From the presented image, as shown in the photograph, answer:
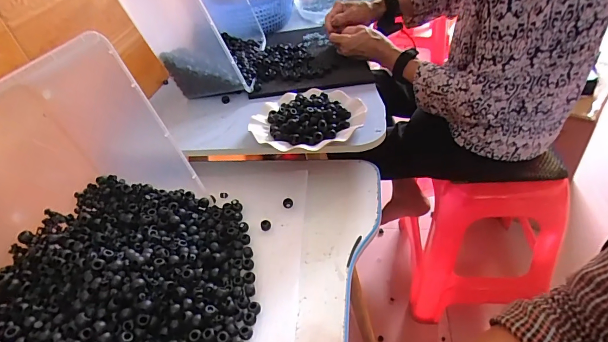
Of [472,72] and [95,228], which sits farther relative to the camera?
[472,72]

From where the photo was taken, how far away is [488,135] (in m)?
0.70

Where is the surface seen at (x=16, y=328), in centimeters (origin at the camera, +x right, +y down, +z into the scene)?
(-31.2, 17.1, 40.5)

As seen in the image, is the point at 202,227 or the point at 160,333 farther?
the point at 202,227

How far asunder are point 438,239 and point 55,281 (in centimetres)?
77.3

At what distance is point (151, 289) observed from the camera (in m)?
0.44

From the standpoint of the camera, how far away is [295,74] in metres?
0.77

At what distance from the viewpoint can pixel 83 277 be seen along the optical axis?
16.96 inches

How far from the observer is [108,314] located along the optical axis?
1.362ft

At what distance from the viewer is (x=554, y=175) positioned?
2.574 ft

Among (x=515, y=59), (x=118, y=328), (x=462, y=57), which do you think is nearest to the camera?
(x=118, y=328)

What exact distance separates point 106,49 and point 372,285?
3.540 ft

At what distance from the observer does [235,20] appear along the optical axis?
0.94 metres

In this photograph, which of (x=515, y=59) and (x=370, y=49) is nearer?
(x=515, y=59)

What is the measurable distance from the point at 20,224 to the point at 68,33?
328 millimetres

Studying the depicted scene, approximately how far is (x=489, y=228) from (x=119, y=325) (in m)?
1.16

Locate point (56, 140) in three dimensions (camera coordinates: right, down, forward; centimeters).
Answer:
(-34.2, -4.2, 51.5)

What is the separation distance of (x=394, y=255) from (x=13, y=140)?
1143 millimetres

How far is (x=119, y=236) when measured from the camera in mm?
500

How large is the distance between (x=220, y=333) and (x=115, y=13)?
23.93 inches

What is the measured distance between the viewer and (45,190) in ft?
1.61

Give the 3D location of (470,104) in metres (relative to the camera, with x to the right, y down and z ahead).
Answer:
(0.290, -0.116, 0.648)

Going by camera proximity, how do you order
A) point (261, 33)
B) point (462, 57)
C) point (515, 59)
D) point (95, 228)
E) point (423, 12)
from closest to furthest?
point (95, 228) < point (515, 59) < point (462, 57) < point (423, 12) < point (261, 33)
